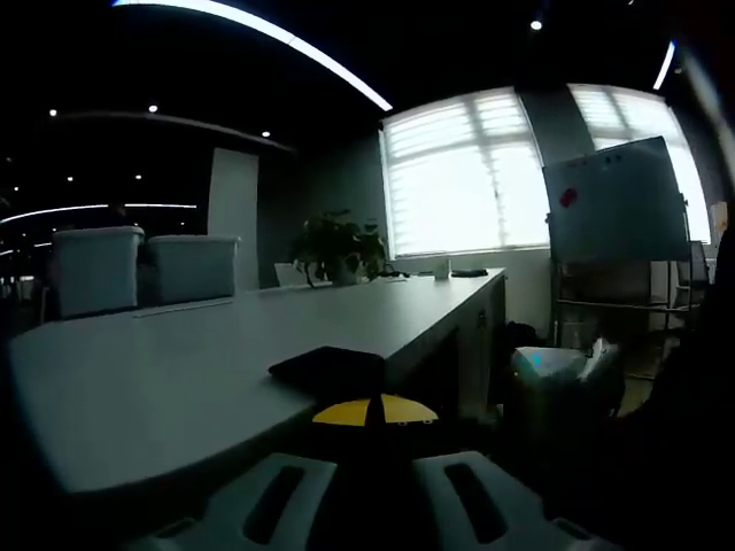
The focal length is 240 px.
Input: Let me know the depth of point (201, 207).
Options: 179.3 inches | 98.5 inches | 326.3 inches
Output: 98.5 inches
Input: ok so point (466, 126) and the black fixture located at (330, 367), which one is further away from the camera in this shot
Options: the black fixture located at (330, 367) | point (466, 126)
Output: point (466, 126)
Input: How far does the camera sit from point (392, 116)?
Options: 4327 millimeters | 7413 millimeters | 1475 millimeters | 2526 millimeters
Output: 2526 millimeters
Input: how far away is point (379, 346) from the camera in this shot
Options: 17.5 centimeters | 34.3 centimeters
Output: 17.5 centimeters
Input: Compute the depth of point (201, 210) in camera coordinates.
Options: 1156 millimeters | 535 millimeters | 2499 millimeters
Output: 2499 millimeters
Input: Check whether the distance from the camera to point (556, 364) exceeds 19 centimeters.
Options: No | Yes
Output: No
